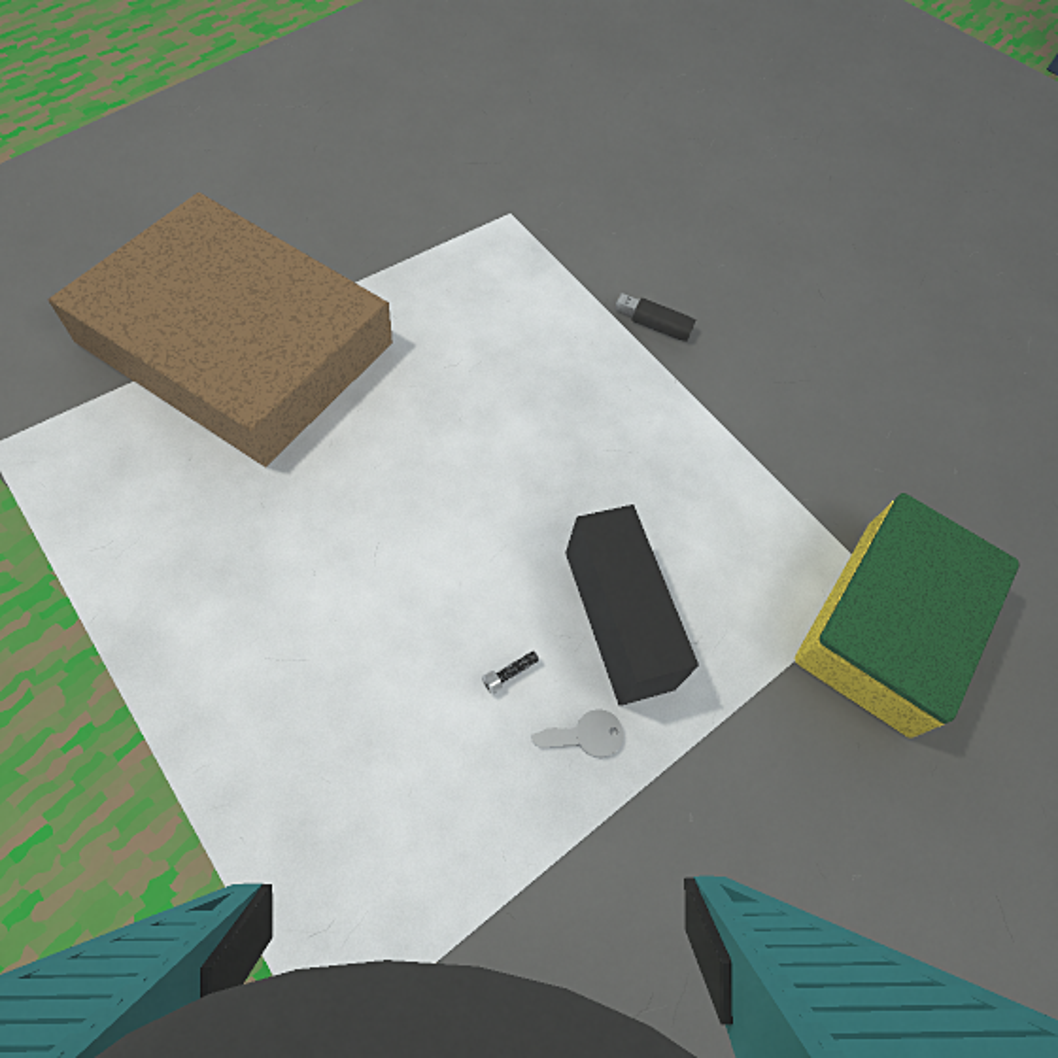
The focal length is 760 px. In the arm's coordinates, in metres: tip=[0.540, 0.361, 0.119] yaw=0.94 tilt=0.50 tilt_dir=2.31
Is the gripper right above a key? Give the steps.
Key: at (584, 735)
Spot straight below the gripper: (460, 921)
Error right in the image ≈ 0.053 m
Error up in the image ≈ 0.071 m
Image right, in the arm's axes = (cos(yaw), sin(yaw)) = (cos(0.94), sin(0.94)) = (0.590, 0.808)
Image up, in the arm's axes = (-sin(yaw), cos(yaw)) = (-0.808, 0.590)
Move = error right * image right + error up * image up = 0.053 * (0.590, 0.808) + 0.071 * (-0.808, 0.590) = (-0.026, 0.085) m
Target = tip + move = (0.540, 0.361) + (-0.026, 0.085) = (0.514, 0.446) m
Distance to move = sqrt((-0.026)^2 + 0.085^2) = 0.089 m
Lined up (within 0.02 m)? 0.089 >= 0.02, so no
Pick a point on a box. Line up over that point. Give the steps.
Box: at (227, 325)
Spot straight below the gripper: (460, 921)
Error right in the image ≈ -0.122 m
Error up in the image ≈ 0.265 m
Image right, in the arm's axes = (cos(yaw), sin(yaw)) = (cos(0.94), sin(0.94)) = (0.590, 0.808)
Image up, in the arm's axes = (-sin(yaw), cos(yaw)) = (-0.808, 0.590)
Move = error right * image right + error up * image up = -0.122 * (0.590, 0.808) + 0.265 * (-0.808, 0.590) = (-0.286, 0.058) m
Target = tip + move = (0.540, 0.361) + (-0.286, 0.058) = (0.254, 0.419) m
Distance to move = sqrt((-0.286)^2 + 0.058^2) = 0.292 m
Lined up before the move (within 0.02 m)? 0.292 >= 0.02, so no
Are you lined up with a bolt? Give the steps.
Bolt: at (509, 671)
Spot straight below the gripper: (460, 921)
Error right in the image ≈ 0.019 m
Error up in the image ≈ 0.098 m
Image right, in the arm's axes = (cos(yaw), sin(yaw)) = (cos(0.94), sin(0.94)) = (0.590, 0.808)
Image up, in the arm's axes = (-sin(yaw), cos(yaw)) = (-0.808, 0.590)
Move = error right * image right + error up * image up = 0.019 * (0.590, 0.808) + 0.098 * (-0.808, 0.590) = (-0.068, 0.073) m
Target = tip + move = (0.540, 0.361) + (-0.068, 0.073) = (0.472, 0.434) m
Distance to move = sqrt((-0.068)^2 + 0.073^2) = 0.100 m
Lined up (within 0.02 m)? 0.100 >= 0.02, so no
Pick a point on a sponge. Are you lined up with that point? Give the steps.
Sponge: at (909, 616)
Spot straight below the gripper: (460, 921)
Error right in the image ≈ 0.195 m
Error up in the image ≈ 0.116 m
Image right, in the arm's axes = (cos(yaw), sin(yaw)) = (cos(0.94), sin(0.94)) = (0.590, 0.808)
Image up, in the arm's axes = (-sin(yaw), cos(yaw)) = (-0.808, 0.590)
Move = error right * image right + error up * image up = 0.195 * (0.590, 0.808) + 0.116 * (-0.808, 0.590) = (0.021, 0.226) m
Target = tip + move = (0.540, 0.361) + (0.021, 0.226) = (0.561, 0.587) m
Distance to move = sqrt(0.021^2 + 0.226^2) = 0.227 m
Lined up (within 0.02 m)? 0.227 >= 0.02, so no
